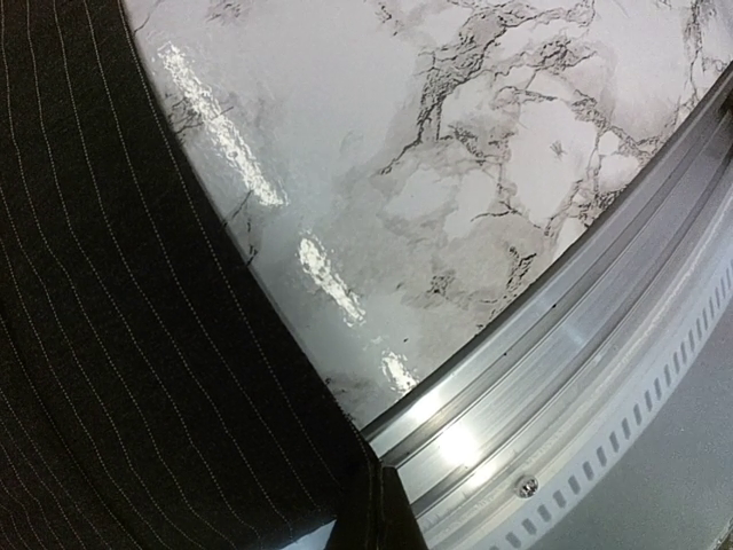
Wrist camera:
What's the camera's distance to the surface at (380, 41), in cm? 11.4cm
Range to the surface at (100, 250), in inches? 3.8in
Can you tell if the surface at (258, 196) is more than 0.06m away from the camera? yes
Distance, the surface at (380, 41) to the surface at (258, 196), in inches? 2.7in
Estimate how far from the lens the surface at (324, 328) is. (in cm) 12.1cm
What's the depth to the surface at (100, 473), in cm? 9.9cm
